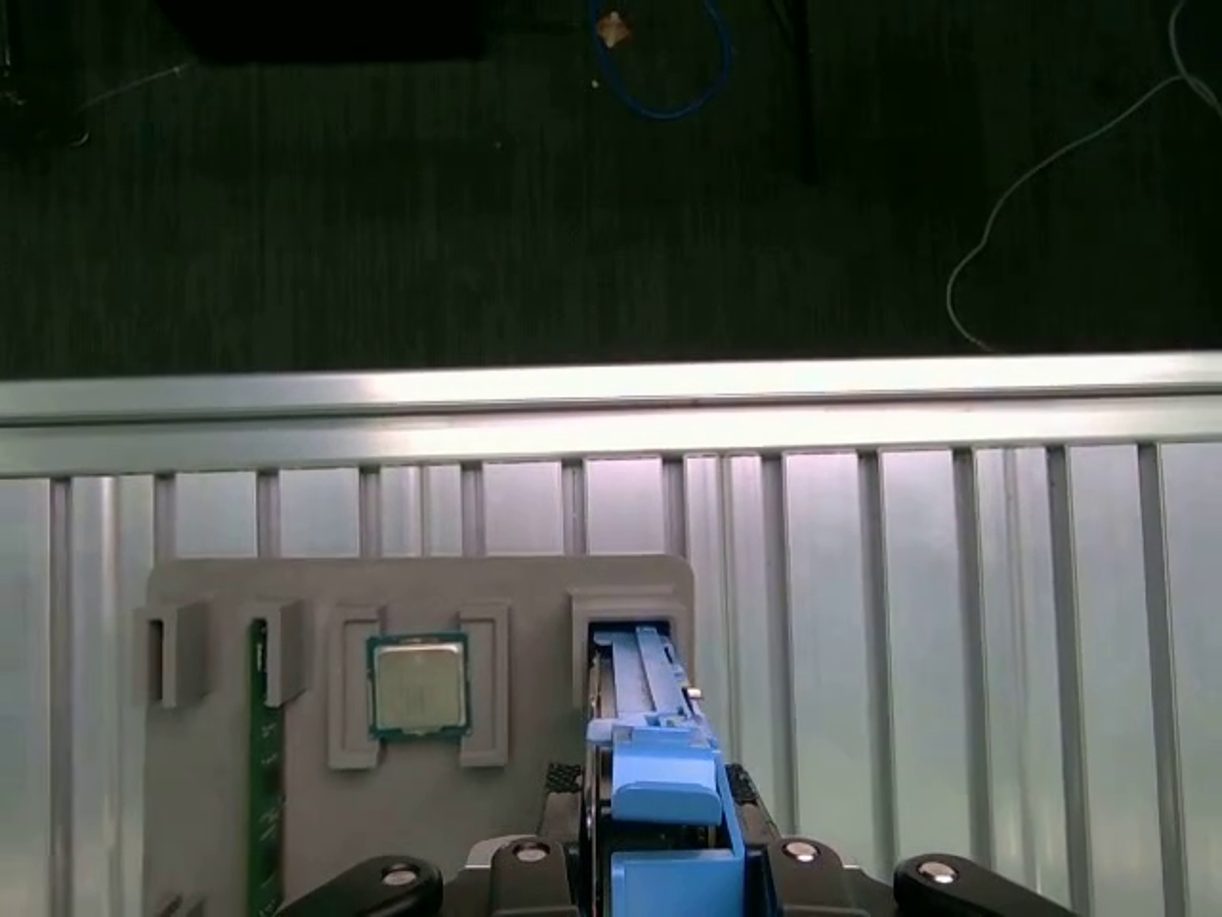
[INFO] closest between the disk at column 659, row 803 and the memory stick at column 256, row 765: The disk.
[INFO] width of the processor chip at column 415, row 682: 3.6 centimeters.
